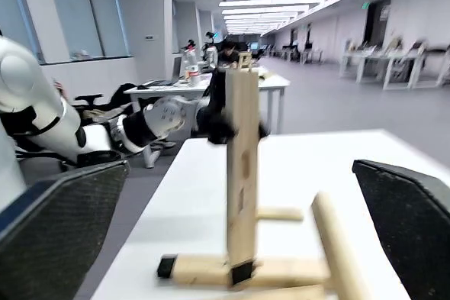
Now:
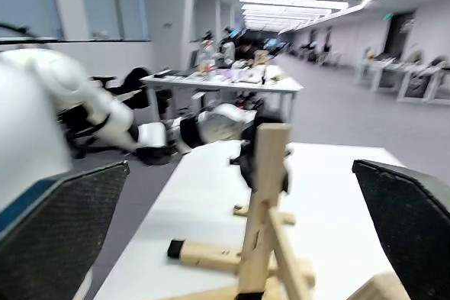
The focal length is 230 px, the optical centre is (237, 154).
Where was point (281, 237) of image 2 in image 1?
moved
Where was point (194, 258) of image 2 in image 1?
[190, 275]
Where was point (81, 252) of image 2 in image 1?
on the gripper
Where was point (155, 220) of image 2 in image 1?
[140, 234]
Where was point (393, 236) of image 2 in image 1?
on the gripper
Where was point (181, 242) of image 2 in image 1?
[173, 259]
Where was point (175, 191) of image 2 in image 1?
[164, 202]
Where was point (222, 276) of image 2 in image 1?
[223, 293]
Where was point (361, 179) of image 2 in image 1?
on the gripper
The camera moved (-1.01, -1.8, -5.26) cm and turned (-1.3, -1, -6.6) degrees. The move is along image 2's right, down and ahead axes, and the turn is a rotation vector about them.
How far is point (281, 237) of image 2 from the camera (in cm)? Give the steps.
Match in image 1: it moved, so can't triangulate
Depth by eye ≈ 25.0 cm
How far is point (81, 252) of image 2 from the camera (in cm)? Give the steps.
Match in image 1: it moves with the camera, so can't triangulate
Depth by eye ≈ 6.9 cm
